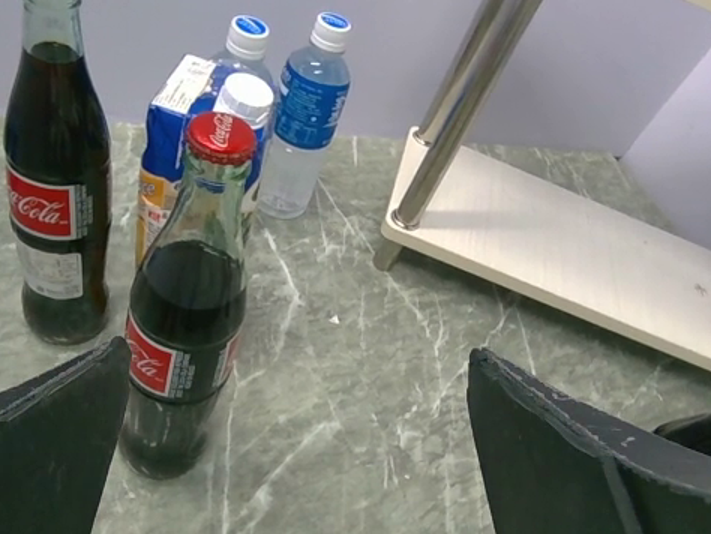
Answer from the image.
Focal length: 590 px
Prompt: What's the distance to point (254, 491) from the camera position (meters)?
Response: 0.424

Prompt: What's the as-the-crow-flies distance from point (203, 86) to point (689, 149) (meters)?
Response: 0.827

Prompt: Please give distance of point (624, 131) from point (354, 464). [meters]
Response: 0.761

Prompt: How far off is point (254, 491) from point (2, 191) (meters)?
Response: 0.364

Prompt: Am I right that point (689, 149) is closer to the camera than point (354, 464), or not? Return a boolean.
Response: false

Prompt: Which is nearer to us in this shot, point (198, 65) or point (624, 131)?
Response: point (198, 65)

